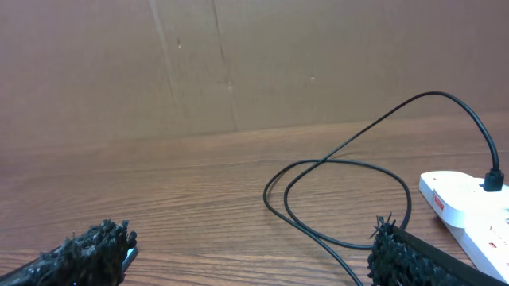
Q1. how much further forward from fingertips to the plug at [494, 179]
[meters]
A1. 0.148m

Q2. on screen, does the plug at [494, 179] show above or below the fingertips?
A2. above

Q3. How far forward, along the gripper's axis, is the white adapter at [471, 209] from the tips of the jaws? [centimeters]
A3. 13.3cm

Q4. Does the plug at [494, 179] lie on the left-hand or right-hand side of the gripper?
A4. right

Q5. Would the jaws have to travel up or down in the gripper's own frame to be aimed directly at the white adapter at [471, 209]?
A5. down

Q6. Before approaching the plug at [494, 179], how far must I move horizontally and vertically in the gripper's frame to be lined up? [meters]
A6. right: 0.242m and down: 0.070m

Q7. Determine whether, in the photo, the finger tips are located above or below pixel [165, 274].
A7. above

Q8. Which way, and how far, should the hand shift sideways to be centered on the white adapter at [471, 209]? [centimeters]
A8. right: 21.7cm

